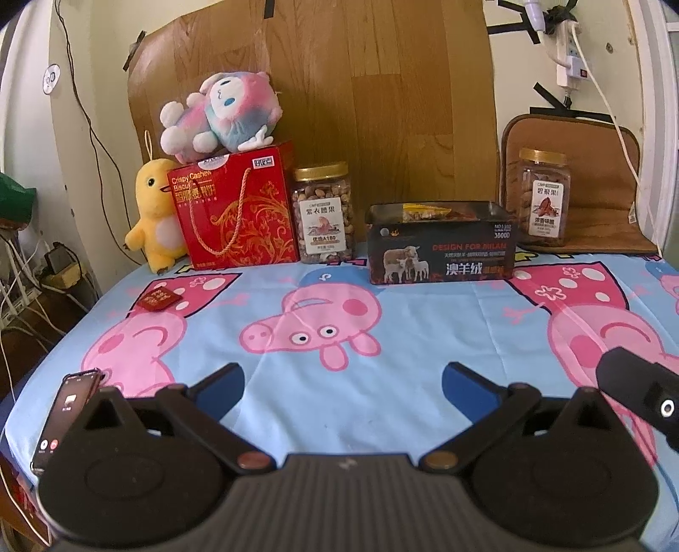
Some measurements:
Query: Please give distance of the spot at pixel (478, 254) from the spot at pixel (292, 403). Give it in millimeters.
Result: They're about 287 mm apart.
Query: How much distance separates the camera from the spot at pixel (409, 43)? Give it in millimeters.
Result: That's 418 mm.
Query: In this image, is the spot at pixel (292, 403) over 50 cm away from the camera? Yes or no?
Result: No.
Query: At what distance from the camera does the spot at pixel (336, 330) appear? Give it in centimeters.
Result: Around 34.3 cm.
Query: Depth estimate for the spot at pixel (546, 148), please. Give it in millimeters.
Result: 468 mm, roughly.
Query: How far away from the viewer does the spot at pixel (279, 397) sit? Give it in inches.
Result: I'd estimate 10.4 in.
